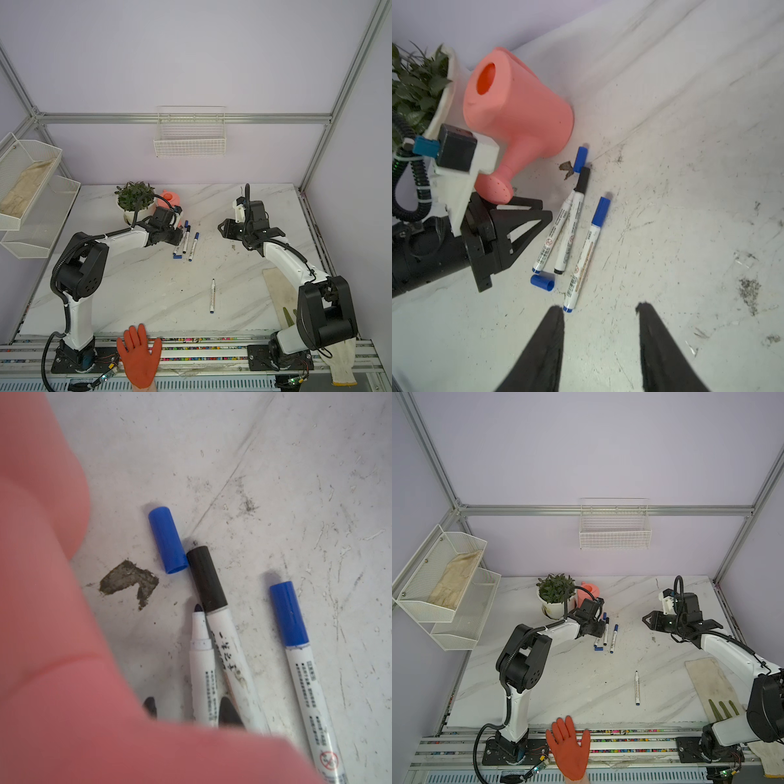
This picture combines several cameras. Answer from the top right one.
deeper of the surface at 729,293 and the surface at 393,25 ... the surface at 393,25
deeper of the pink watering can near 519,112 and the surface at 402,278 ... the pink watering can near 519,112
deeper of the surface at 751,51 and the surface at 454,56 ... the surface at 454,56
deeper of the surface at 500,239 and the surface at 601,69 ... the surface at 601,69
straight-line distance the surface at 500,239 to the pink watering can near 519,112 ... 14 cm
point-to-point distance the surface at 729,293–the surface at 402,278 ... 29 cm
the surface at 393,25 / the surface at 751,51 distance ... 73 cm
